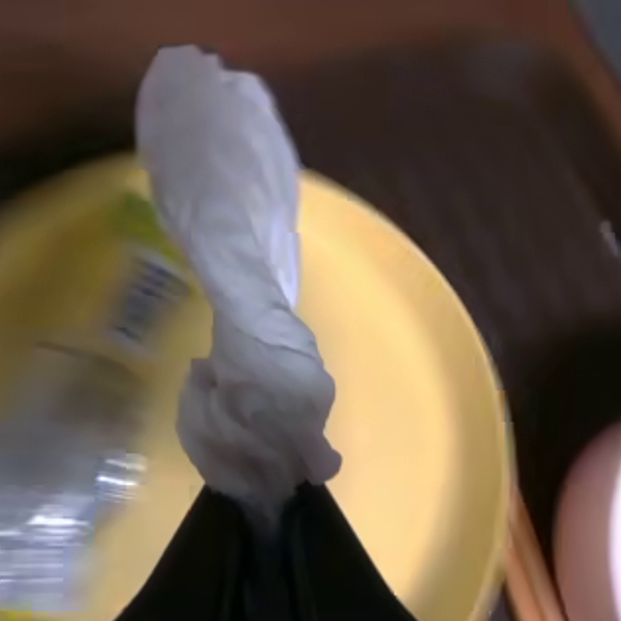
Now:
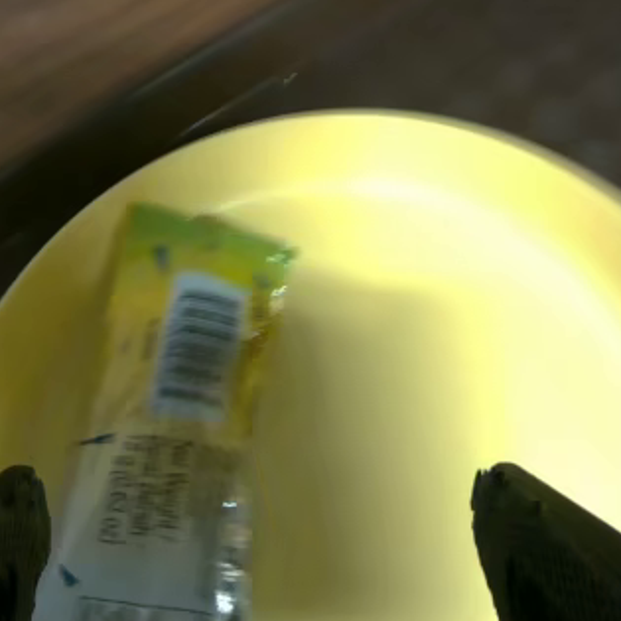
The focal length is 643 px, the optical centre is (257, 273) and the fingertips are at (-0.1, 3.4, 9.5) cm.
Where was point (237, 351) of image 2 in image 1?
[162, 308]
